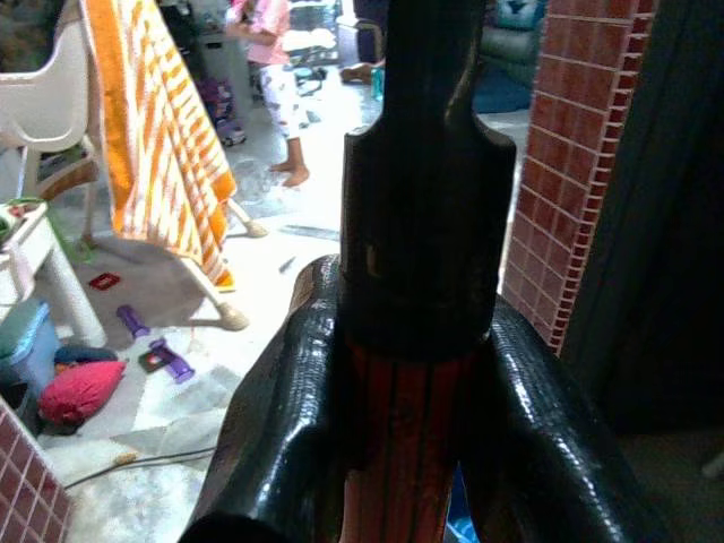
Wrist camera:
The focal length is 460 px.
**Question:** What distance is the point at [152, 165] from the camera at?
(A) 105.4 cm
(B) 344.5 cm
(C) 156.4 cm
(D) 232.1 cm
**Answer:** A

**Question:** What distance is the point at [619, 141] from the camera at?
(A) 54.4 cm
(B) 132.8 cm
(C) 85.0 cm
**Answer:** A

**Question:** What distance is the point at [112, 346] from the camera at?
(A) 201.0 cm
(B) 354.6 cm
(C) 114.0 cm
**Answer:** C

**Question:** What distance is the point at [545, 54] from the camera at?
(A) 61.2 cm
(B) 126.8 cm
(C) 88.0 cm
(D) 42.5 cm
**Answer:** A

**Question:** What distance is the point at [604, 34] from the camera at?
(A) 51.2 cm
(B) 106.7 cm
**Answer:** A

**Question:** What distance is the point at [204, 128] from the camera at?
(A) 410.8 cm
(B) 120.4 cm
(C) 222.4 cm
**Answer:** B

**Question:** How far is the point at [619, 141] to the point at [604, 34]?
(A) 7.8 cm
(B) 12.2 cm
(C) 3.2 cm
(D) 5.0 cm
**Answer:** B

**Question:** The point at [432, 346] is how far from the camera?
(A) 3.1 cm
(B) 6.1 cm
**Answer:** B

